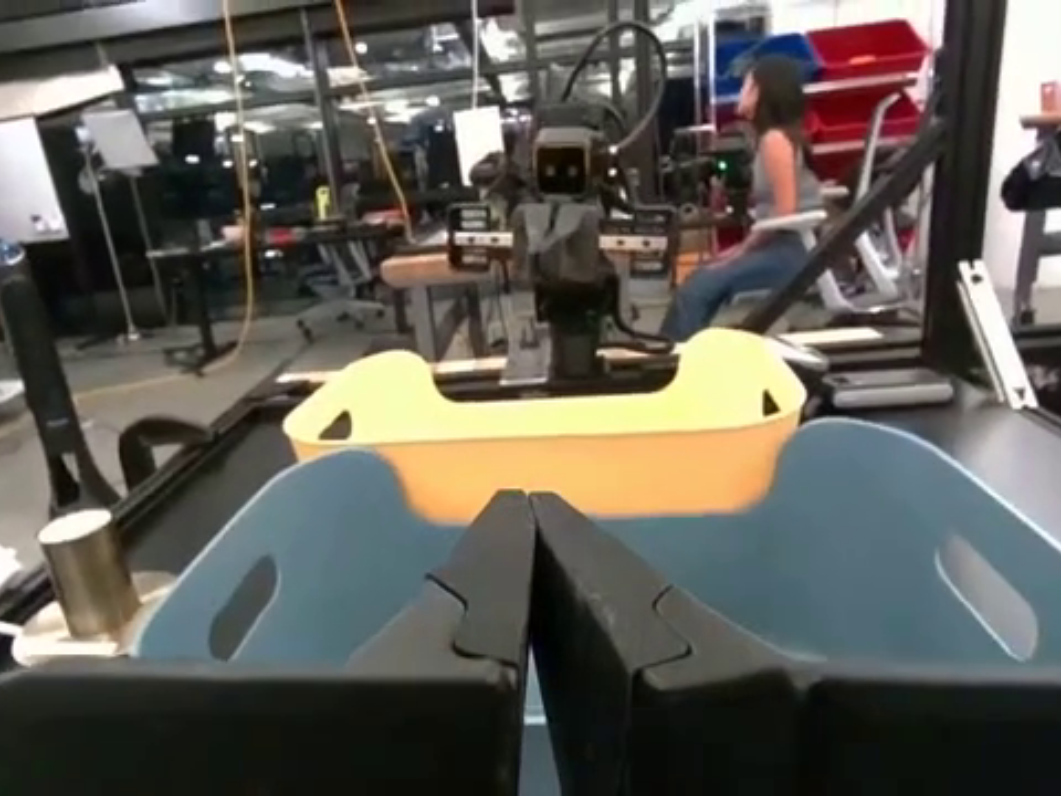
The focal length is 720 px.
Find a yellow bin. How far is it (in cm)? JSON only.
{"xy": [668, 452], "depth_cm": 33.8}
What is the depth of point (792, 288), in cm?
75.9
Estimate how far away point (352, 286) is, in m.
4.54
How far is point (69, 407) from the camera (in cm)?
254.2
